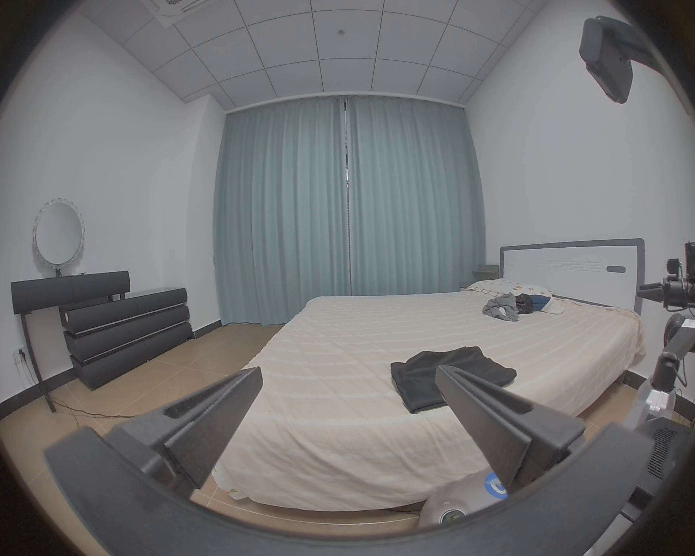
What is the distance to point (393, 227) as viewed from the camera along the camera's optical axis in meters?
1.967

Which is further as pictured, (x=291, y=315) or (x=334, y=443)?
(x=291, y=315)

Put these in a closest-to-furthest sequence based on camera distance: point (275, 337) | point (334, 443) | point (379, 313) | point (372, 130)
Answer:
1. point (334, 443)
2. point (275, 337)
3. point (379, 313)
4. point (372, 130)

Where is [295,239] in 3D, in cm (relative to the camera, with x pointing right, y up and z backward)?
(-56.4, 41.3, -199.0)

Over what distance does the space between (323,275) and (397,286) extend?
31.70 inches

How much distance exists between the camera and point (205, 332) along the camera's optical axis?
1758mm

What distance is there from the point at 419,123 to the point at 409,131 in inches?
8.46

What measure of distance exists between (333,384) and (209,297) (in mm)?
2164

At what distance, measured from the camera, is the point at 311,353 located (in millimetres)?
613

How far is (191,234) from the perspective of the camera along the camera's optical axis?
1621mm

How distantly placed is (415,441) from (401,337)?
0.468 m

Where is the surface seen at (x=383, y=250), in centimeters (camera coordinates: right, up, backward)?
(37.8, 29.3, -198.4)

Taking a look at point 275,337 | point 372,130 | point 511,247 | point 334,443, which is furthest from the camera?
point 372,130

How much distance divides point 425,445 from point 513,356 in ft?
1.429

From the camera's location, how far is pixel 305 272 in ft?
6.570

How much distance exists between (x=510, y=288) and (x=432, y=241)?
38.34 inches

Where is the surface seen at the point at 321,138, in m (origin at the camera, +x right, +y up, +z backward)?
(-0.301, 1.634, -1.897)

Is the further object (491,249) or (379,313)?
(491,249)

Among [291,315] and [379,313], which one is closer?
[379,313]

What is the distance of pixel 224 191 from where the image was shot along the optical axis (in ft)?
6.403

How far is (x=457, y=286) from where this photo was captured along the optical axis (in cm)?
205.0

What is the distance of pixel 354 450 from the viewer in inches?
11.16

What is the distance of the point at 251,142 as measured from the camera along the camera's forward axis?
1906mm
